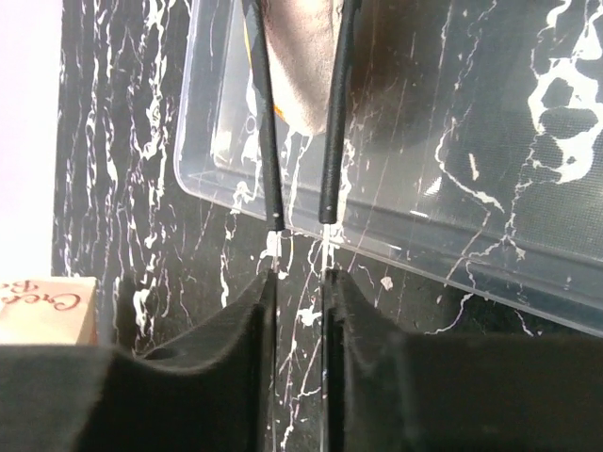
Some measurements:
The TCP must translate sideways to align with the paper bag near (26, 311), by 221 mm to the left.
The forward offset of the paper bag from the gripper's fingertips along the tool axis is 73 mm.
